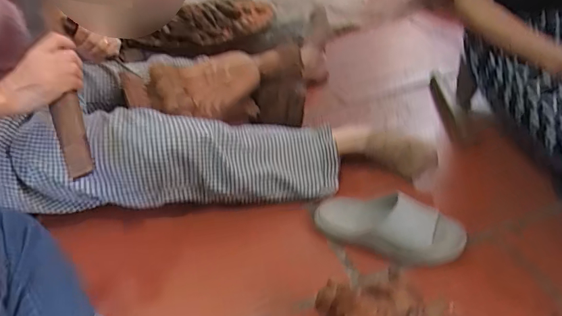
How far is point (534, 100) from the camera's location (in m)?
0.765

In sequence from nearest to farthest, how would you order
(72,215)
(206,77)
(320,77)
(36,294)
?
1. (36,294)
2. (72,215)
3. (206,77)
4. (320,77)

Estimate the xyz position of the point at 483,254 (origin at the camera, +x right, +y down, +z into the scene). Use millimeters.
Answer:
(341, 163, 703)

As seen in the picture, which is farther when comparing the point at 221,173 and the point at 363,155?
the point at 363,155

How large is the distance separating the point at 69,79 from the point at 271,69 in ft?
1.413

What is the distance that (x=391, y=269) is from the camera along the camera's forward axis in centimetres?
69.2

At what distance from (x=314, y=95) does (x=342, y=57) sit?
240 millimetres

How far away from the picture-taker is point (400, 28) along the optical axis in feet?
4.816

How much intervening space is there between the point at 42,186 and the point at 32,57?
235 millimetres

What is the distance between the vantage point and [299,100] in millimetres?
948

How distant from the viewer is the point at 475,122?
102.2 centimetres

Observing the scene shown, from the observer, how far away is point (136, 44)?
53.06 inches

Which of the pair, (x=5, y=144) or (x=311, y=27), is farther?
(x=311, y=27)

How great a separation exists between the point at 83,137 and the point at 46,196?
20.6 centimetres

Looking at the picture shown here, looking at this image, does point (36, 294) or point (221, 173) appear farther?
point (221, 173)

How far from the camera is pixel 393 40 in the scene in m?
1.432

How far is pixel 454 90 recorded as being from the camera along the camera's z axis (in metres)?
1.137

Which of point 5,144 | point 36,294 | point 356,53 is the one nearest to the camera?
point 36,294

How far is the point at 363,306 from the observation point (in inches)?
21.68

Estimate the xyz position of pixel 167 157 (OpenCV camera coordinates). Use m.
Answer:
(-0.201, -0.001, 0.739)

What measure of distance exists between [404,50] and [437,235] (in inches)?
32.77

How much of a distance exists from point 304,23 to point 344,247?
0.847 m

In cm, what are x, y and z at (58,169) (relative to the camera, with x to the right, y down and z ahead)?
(-38.1, 1.9, 71.7)
